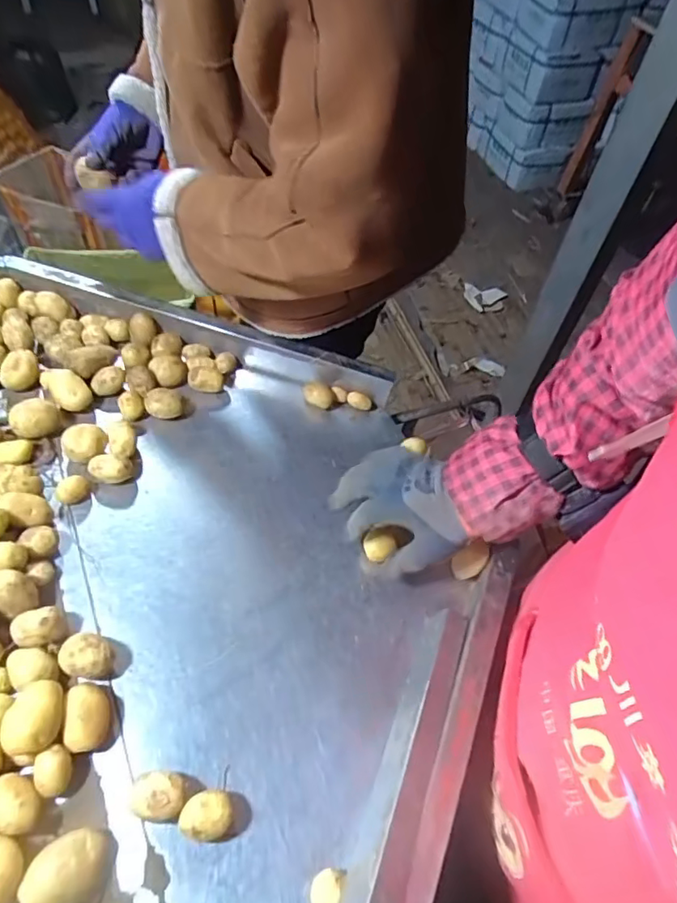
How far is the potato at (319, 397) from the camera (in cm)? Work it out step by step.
Edge pixels: (303, 396), (334, 396)
True size ~ 4.2 cm
Size in pixels = 334 - 303 = 31 px
Focal length ~ 560 px
Depth = focal length * true size / size in pixels = 560 * 4.2 / 31 = 75.9 cm
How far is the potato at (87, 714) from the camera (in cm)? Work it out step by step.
Edge pixels: (87, 683), (87, 753)
True size ~ 5.9 cm
Size in pixels = 753 - 683 = 70 px
Depth = focal length * true size / size in pixels = 560 * 5.9 / 70 = 47.2 cm
